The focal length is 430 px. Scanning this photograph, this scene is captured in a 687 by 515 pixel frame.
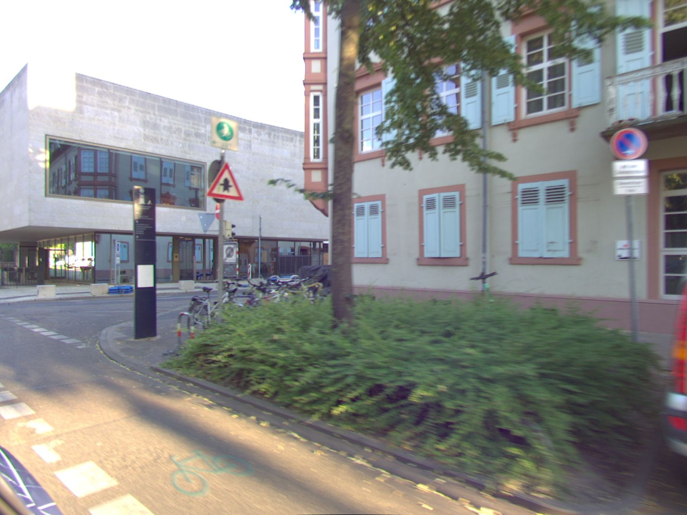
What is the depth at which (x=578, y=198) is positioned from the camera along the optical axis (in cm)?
877

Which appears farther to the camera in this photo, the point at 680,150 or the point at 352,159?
the point at 680,150

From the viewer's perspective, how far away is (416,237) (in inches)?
452

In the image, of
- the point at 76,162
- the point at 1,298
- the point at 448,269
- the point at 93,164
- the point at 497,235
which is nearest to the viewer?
the point at 497,235

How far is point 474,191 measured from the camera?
10.3 meters

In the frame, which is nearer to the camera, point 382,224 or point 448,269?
point 448,269

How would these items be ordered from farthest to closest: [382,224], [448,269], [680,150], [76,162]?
1. [76,162]
2. [382,224]
3. [448,269]
4. [680,150]

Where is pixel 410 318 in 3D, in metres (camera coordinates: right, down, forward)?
(1.00, 0.87, 6.33)

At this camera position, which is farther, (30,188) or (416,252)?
(30,188)

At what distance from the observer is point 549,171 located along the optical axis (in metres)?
9.16

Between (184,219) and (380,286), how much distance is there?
16.8 meters

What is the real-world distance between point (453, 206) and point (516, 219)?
5.26ft

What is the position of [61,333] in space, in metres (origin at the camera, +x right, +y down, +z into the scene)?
(-6.13, 1.60, 9.44)

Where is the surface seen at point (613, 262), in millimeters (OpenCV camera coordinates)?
(5363, 87, 8390)

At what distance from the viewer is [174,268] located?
4284 centimetres

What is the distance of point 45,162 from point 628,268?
23580mm

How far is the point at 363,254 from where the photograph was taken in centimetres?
1271

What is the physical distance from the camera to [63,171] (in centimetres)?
3934

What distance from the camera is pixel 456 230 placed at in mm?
10631

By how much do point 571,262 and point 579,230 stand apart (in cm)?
65

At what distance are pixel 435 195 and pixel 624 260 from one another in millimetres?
4443

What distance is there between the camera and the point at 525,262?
9.51 meters

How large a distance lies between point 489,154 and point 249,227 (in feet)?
75.5
